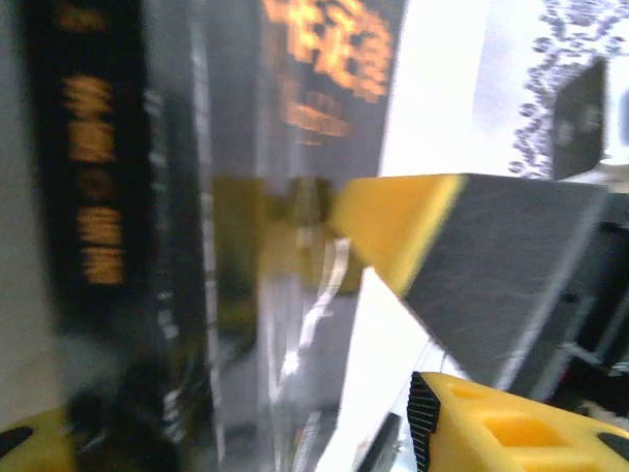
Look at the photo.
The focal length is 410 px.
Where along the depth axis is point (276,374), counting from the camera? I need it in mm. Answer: 158 millimetres.
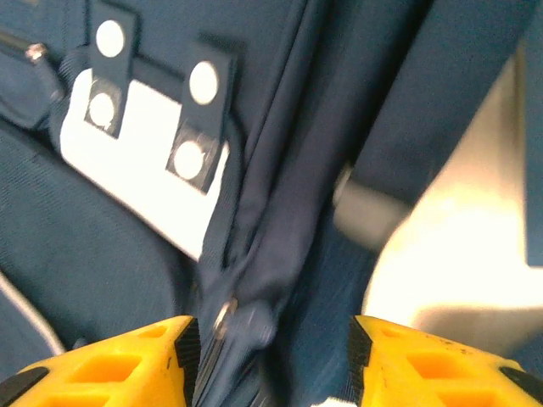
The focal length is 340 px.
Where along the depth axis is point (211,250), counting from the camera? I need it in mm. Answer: 147 millimetres.
